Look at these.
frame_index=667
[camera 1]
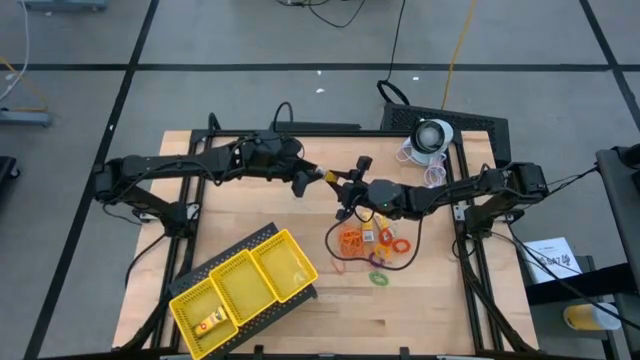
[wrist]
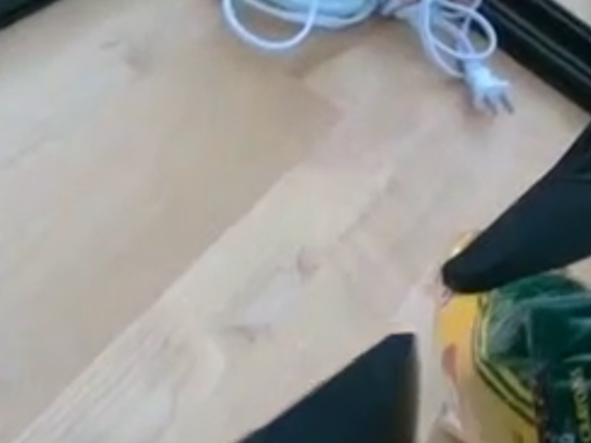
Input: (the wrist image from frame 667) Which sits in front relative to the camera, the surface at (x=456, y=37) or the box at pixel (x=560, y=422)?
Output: the box at pixel (x=560, y=422)
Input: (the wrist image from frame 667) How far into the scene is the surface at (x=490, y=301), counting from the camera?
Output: 13.9 cm
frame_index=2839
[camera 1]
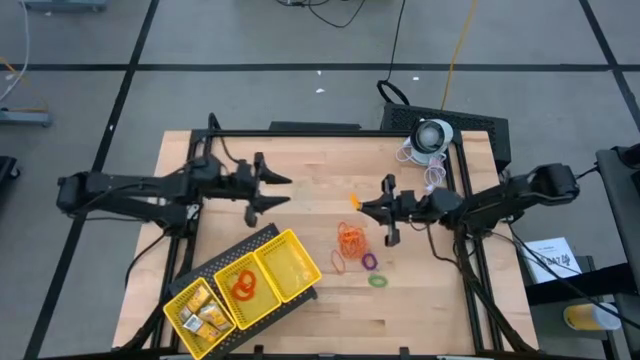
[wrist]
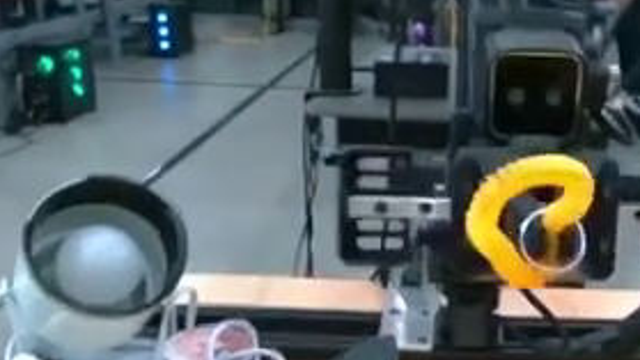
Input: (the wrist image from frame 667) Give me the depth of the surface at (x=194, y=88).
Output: 47.1 cm
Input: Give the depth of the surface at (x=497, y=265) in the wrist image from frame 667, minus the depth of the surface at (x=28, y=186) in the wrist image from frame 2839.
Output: -381.0 cm
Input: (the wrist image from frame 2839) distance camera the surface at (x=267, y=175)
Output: 395.7 cm
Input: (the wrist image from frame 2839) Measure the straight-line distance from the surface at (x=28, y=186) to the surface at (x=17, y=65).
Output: 138.5 cm
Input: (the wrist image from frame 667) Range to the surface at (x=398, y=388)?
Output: 8.7 cm
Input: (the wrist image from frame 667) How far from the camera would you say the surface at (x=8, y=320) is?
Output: 36.6 cm
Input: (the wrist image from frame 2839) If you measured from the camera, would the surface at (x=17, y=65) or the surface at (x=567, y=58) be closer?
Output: the surface at (x=567, y=58)
